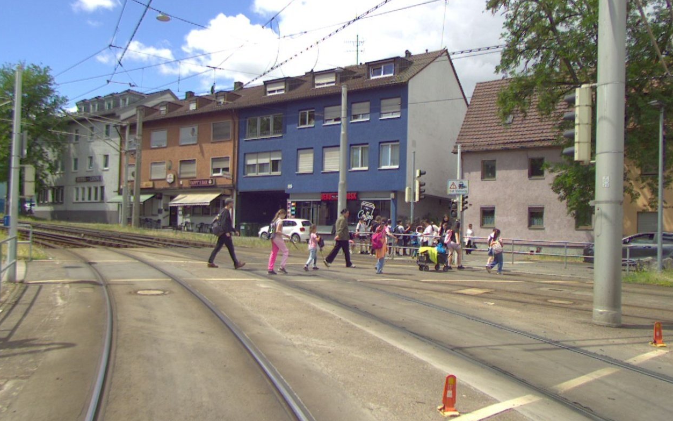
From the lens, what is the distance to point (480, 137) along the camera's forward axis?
3145 centimetres

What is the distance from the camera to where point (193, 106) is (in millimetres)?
44907

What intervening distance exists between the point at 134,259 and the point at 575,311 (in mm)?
10869

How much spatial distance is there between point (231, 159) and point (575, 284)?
3268 centimetres

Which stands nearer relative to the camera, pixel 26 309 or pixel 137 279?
pixel 26 309

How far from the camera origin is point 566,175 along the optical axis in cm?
2472

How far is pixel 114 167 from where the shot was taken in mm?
50045

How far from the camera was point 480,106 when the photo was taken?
33.6m

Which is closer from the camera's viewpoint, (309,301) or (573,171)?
(309,301)

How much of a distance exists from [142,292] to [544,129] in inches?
1021

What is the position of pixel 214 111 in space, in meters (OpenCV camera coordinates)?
(-9.97, -7.79, 43.03)

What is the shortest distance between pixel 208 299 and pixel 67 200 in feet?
173

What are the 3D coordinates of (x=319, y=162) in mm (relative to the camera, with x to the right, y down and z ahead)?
(-1211, -3192, 37002)

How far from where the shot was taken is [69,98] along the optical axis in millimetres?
52617

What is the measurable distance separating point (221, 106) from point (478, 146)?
2068 cm

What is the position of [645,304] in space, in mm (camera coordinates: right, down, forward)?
(5742, 1678, 10299)

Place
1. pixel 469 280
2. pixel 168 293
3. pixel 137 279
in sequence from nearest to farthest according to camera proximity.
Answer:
pixel 168 293 → pixel 137 279 → pixel 469 280

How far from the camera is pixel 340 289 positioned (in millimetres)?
10358

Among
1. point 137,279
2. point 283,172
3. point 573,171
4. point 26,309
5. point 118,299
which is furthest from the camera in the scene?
point 283,172

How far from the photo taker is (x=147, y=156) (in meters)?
47.4

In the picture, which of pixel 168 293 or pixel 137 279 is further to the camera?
pixel 137 279

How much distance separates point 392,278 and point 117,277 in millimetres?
6013

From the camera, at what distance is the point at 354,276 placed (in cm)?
1257
